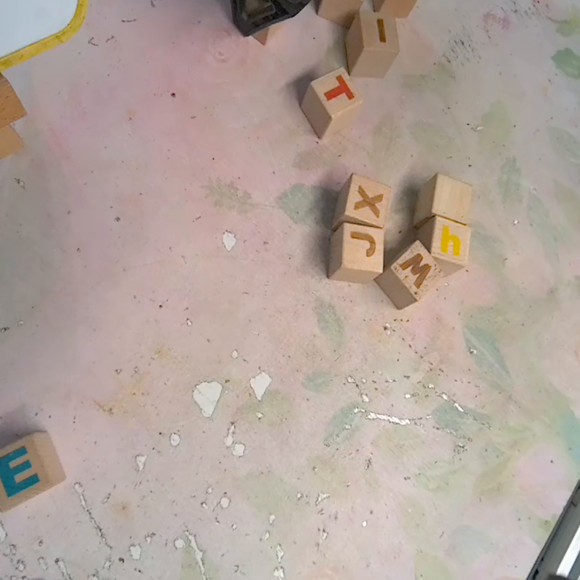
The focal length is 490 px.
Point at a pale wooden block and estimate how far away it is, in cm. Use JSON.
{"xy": [355, 243], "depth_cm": 32.5}
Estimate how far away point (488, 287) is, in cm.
37.5
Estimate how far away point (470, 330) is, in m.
0.365
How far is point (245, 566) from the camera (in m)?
0.301
